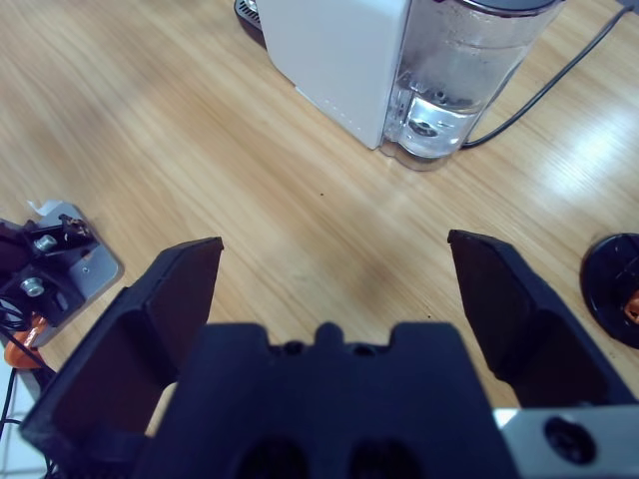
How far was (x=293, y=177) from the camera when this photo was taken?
31.7 cm

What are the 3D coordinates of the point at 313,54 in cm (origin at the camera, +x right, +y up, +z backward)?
(-1.4, 18.9, -27.9)

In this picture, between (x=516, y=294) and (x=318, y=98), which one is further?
(x=318, y=98)

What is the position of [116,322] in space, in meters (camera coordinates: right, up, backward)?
(-0.050, -0.016, -0.069)

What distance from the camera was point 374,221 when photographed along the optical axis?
300mm

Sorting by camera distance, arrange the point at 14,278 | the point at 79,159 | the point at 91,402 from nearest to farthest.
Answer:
the point at 91,402
the point at 14,278
the point at 79,159

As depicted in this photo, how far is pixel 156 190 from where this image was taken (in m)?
0.317

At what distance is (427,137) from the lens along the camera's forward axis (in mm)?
267

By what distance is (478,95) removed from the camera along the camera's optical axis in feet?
0.715

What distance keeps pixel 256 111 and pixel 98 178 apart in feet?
0.621

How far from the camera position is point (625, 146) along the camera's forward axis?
0.315 meters

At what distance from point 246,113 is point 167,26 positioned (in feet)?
0.613

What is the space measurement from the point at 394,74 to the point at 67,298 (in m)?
0.351

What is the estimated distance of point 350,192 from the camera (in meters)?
0.310

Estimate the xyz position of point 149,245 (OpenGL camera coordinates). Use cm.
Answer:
(-18.1, 0.8, -30.0)

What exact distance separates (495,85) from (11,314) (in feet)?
1.443

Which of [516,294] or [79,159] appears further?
[79,159]

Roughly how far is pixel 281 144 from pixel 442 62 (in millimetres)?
183

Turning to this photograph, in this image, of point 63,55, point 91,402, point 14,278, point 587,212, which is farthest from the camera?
point 63,55

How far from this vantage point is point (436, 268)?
284 millimetres

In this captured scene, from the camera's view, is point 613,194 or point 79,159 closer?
point 613,194

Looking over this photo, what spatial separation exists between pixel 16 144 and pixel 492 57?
1.654ft

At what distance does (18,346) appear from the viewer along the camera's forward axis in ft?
0.786
